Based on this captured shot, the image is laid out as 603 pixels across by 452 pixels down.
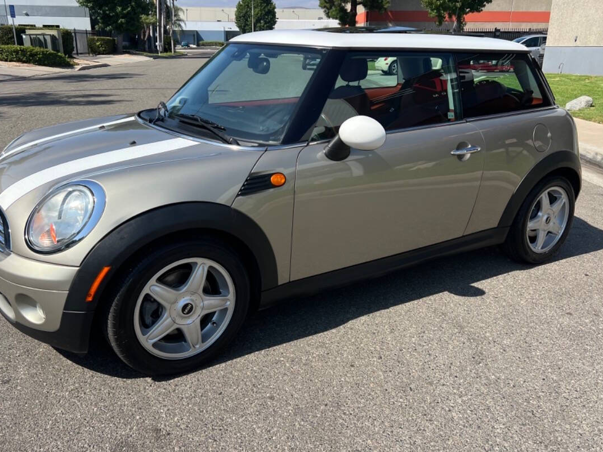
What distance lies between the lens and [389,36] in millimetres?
3312

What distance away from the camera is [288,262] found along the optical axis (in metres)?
2.90

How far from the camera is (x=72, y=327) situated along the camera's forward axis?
2.38 m

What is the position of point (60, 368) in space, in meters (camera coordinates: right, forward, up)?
(-1.19, 2.73, -0.71)

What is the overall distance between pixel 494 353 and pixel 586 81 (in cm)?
1865

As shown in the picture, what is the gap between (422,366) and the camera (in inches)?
114

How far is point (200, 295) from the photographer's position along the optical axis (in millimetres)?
2675

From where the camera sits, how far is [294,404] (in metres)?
2.56

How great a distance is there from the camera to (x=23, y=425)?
233cm

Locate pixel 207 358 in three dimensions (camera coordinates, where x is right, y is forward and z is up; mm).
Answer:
(-473, 2794, -665)

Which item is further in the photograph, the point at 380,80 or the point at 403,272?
the point at 403,272

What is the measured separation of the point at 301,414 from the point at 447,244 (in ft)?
5.37

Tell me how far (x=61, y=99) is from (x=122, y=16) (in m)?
30.7

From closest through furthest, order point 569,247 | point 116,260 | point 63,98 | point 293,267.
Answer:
point 116,260, point 293,267, point 569,247, point 63,98

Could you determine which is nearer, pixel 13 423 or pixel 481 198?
pixel 13 423

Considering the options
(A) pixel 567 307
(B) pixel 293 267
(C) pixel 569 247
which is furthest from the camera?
(C) pixel 569 247

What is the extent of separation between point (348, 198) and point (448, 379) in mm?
1046

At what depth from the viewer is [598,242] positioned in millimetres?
4766

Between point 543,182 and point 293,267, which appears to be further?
point 543,182

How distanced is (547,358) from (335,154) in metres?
1.57

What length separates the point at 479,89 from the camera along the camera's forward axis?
3636 mm

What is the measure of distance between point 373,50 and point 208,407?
2075 mm

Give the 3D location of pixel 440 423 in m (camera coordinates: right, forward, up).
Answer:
(0.61, 2.47, -0.87)
